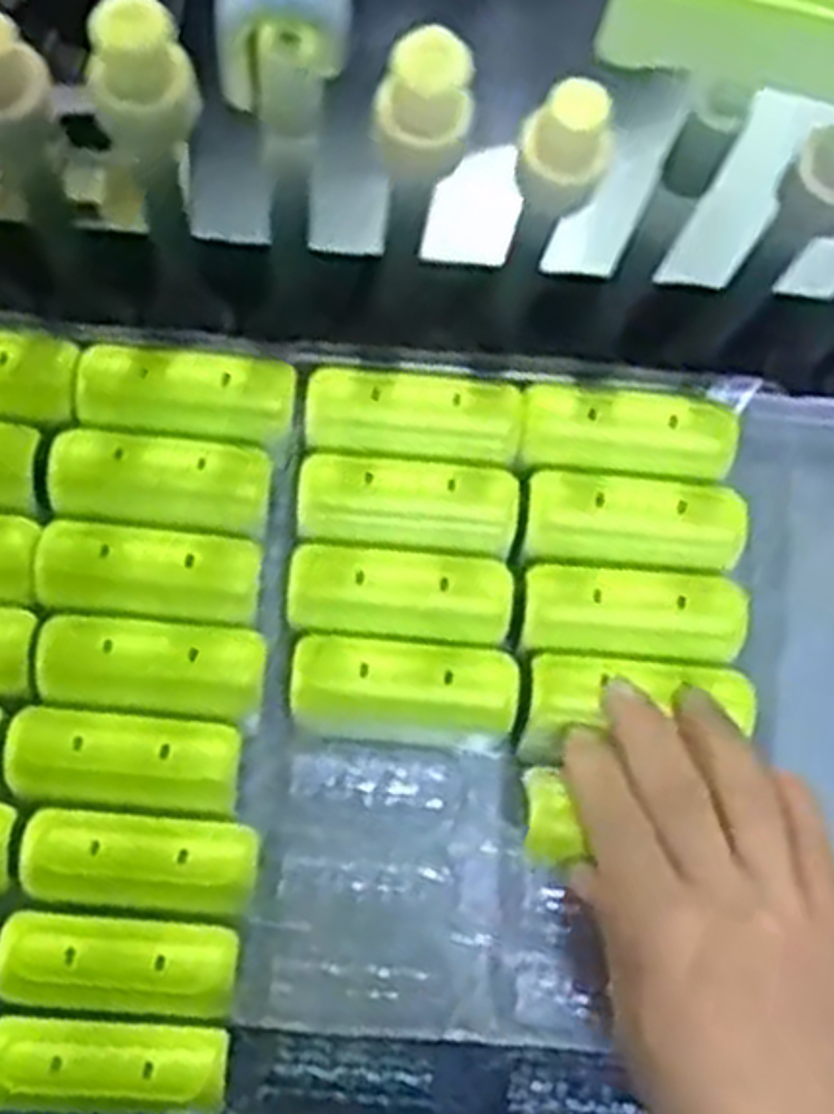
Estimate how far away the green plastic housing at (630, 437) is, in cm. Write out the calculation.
Opposite edges: (522, 425), (739, 441)
Real span ≈ 7.7 cm
Span in the image = √((739 − 522)² + (441 − 425)²) = 218 px
Focal length ≈ 1450 px
Distance from the camera = focal length × real span ÷ span in the image = 1450 × 7.7 ÷ 218 = 51.2 cm
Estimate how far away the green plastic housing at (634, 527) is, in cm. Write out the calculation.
Opposite edges: (525, 511), (750, 529)
Real span ≈ 7.9 cm
Span in the image = √((750 − 525)² + (529 − 511)²) = 226 px
Distance from the camera = focal length × real span ÷ span in the image = 1450 × 7.9 ÷ 226 = 50.7 cm
